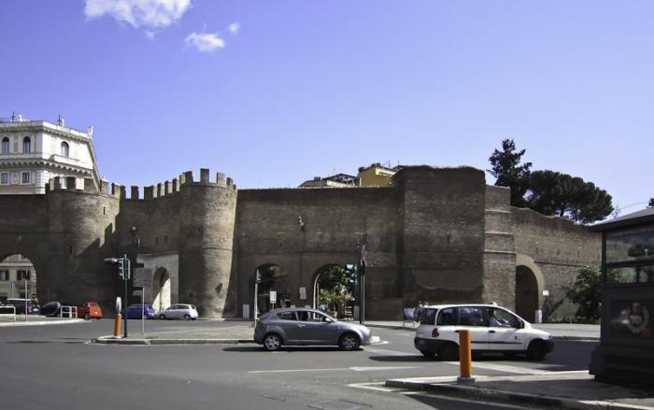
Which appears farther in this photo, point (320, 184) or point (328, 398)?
point (320, 184)

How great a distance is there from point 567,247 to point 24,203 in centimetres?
4038

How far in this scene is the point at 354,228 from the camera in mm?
46031

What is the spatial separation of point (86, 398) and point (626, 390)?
7670mm

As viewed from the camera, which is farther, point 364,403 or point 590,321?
point 590,321

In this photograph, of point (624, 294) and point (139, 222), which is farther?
point (139, 222)

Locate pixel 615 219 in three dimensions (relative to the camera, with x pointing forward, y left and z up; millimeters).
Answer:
(10438, -4413, -215)

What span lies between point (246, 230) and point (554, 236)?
22.4m

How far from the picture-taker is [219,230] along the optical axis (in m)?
46.2

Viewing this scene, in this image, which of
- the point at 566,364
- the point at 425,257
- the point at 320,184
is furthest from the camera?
the point at 320,184

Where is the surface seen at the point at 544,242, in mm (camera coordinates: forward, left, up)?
(48875, -15575, -2680)

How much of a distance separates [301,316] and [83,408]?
419 inches

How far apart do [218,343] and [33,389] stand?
1103 centimetres

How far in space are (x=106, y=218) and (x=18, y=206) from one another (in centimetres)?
650

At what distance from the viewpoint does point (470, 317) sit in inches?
650

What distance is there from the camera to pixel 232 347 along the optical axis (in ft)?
64.7

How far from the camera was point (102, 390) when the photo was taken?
10406 mm

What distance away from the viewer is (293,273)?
46688mm

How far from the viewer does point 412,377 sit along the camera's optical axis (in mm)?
12312

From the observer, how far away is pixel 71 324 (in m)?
33.5

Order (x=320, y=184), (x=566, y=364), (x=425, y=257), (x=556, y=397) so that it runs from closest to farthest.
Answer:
1. (x=556, y=397)
2. (x=566, y=364)
3. (x=425, y=257)
4. (x=320, y=184)

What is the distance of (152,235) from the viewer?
50.2 meters

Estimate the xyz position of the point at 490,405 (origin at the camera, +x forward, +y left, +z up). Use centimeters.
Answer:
(945, -227, -278)
